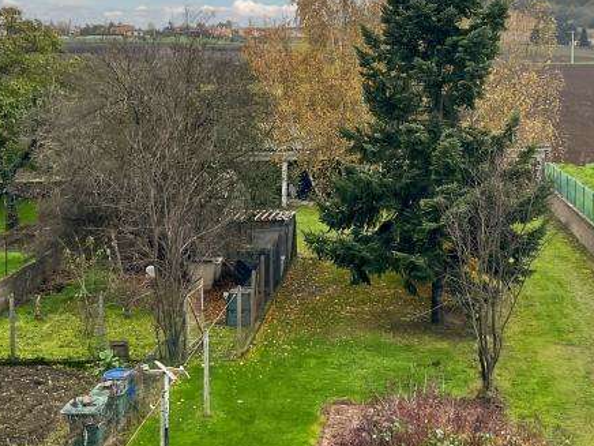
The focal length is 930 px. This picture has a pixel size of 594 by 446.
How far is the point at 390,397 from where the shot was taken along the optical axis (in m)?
17.3

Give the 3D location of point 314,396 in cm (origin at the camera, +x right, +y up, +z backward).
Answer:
(40, -353, -1958)

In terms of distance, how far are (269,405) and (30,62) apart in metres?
21.2

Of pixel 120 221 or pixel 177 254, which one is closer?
pixel 177 254

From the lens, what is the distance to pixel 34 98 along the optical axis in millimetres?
35907

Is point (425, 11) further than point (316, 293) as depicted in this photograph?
No

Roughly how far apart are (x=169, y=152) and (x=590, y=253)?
16.0 m

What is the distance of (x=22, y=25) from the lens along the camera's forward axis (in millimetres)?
38539

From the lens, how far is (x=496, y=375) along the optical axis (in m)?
20.2

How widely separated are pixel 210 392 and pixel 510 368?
6541 mm

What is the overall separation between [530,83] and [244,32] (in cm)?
1365

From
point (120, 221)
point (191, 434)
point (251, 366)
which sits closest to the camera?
point (191, 434)

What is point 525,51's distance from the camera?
39.2 metres

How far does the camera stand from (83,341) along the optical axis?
2430cm

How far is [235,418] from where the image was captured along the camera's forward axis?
18.5 metres

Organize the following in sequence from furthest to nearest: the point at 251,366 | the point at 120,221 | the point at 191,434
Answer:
1. the point at 120,221
2. the point at 251,366
3. the point at 191,434

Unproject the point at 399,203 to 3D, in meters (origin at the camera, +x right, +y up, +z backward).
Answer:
(2.62, 0.49, -23.45)

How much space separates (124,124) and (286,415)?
10.8m

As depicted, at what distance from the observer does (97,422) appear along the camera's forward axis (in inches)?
664

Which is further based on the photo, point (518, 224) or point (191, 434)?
point (518, 224)

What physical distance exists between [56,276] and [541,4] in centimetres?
2492

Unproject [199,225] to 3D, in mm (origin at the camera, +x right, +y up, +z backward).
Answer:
(-2513, -35, -25191)

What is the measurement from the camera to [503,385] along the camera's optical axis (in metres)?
19.6
